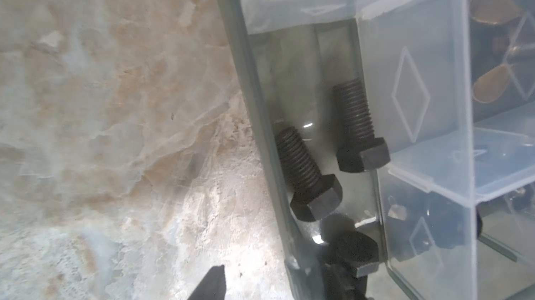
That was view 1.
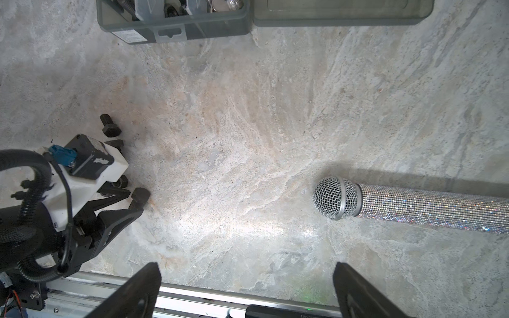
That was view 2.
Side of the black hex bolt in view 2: left.
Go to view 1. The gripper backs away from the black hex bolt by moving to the left.
